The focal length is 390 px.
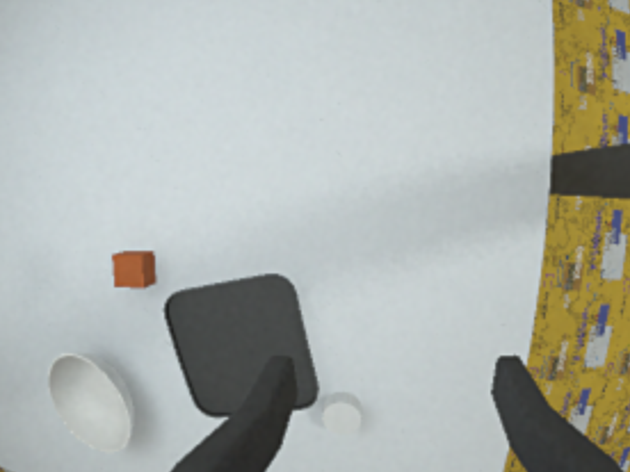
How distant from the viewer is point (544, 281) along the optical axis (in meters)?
0.94

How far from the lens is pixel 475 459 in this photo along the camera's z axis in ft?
1.32

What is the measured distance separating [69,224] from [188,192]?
18.7 centimetres

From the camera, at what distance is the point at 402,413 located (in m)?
0.41

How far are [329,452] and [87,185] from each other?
0.45m

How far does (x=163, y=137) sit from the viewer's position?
412 mm

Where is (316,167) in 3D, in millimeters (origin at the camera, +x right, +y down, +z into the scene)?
(0, -70, 392)

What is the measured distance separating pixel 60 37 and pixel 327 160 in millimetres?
433

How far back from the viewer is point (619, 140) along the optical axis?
34.02 inches

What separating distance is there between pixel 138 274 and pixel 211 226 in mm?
99

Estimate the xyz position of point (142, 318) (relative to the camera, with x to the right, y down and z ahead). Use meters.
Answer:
(-0.216, 0.093, 0.440)

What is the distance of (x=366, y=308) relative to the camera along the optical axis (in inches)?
15.77

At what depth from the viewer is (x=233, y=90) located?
1.297ft

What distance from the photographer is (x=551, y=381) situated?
970 mm
